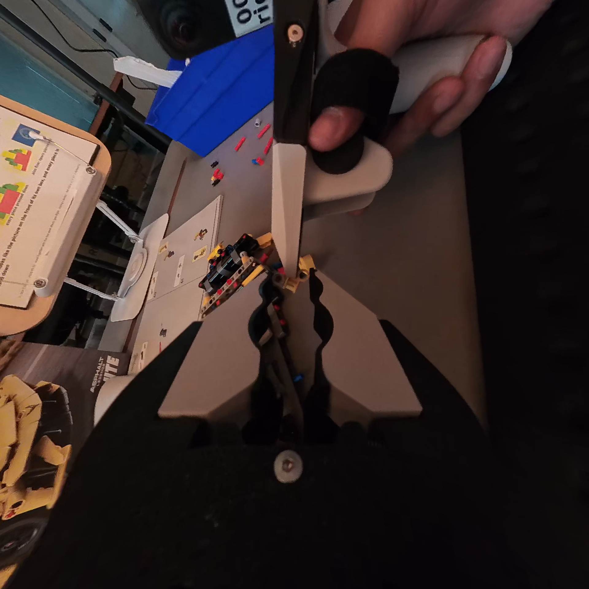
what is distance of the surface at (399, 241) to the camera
17.2 cm
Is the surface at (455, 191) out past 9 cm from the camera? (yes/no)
yes
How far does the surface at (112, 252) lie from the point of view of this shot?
180.8 cm
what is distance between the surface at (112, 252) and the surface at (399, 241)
217.3 cm
